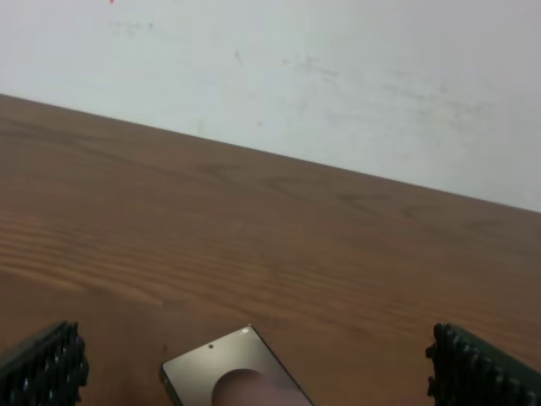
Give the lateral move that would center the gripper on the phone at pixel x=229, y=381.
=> It comes to 2.6 centimeters left.
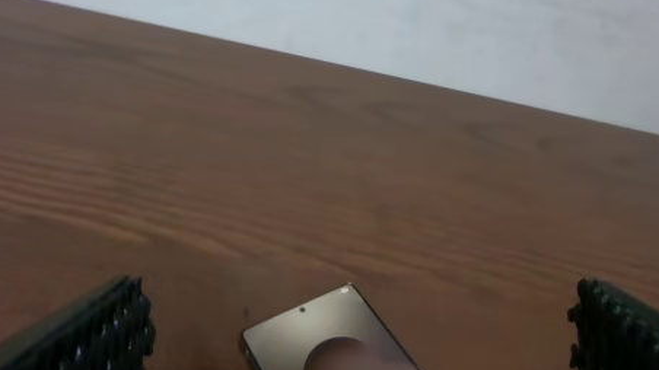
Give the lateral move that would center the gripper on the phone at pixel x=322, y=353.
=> It comes to 2.8 centimeters left.
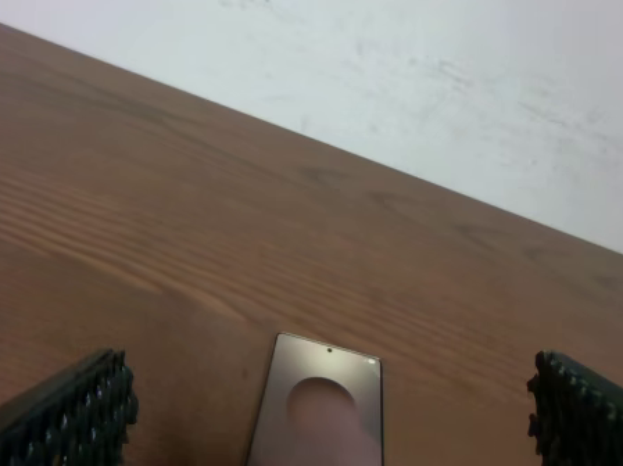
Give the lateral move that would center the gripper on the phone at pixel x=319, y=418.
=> It comes to 1.4 centimeters left.
